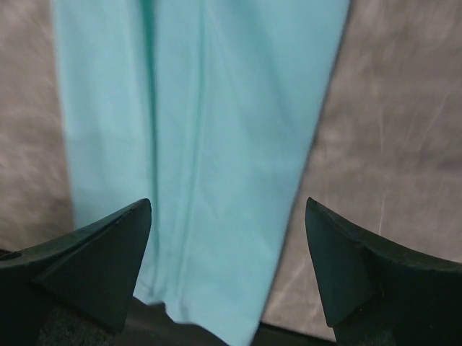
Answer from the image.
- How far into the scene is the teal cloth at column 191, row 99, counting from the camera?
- Roughly 239mm from the viewpoint.
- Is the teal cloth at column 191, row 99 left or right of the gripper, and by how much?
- Roughly 34mm to the left for the teal cloth at column 191, row 99.
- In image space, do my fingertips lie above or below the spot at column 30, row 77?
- In the photo, the fingertips are below the spot at column 30, row 77.
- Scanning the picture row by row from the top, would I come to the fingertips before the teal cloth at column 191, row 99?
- No.
